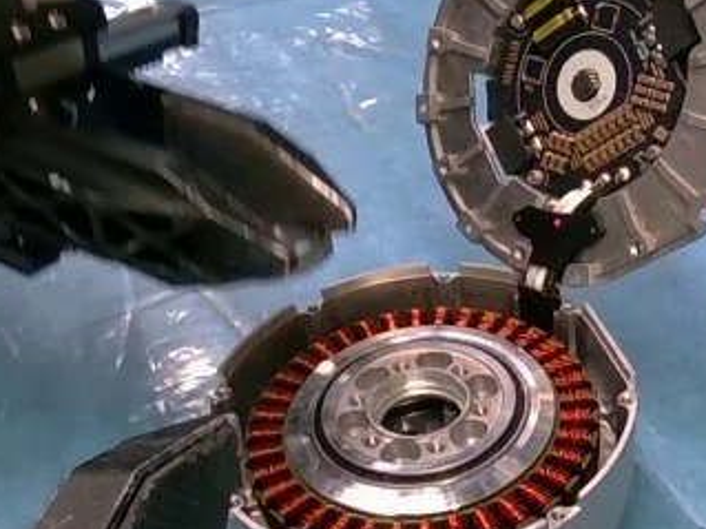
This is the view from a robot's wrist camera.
What is the position of the hinged lid in metres, measured from the camera along the axes x right, y down, z forward? [0.038, -0.066, 0.198]
Suppose the camera sits at the origin with axes x right, y down, z forward. Where, in metres, is the shiny silver hub? [-0.002, 0.012, 0.200]
